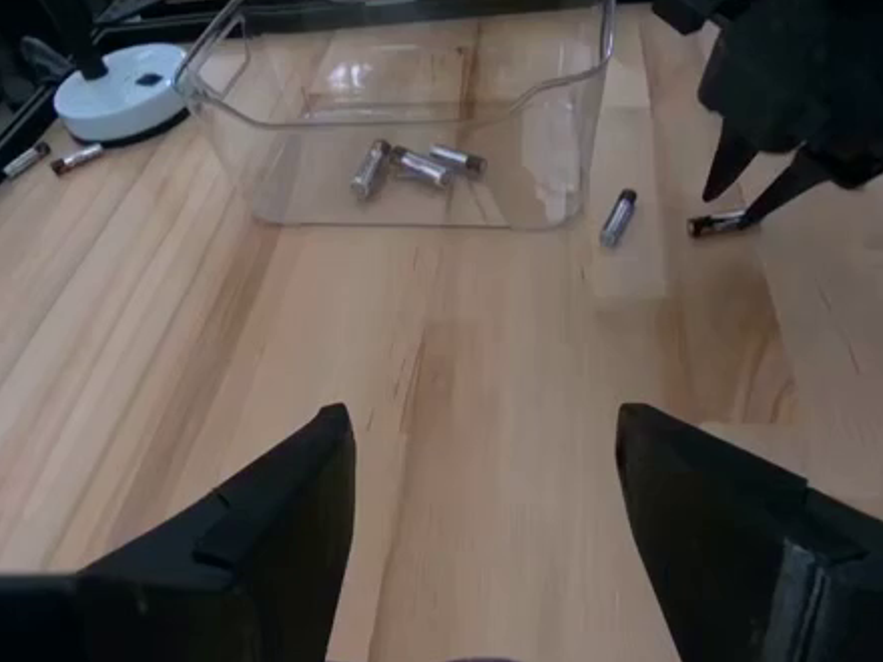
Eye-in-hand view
What does the arm have to do, in the gripper's frame, to bring its fingertips to the small silver battery at <366, 177>?
Options: 4.3 cm left, 0.5 cm up, 30.5 cm forward | 4.3 cm right, 0.5 cm up, 30.5 cm forward
Answer:
4.3 cm left, 0.5 cm up, 30.5 cm forward
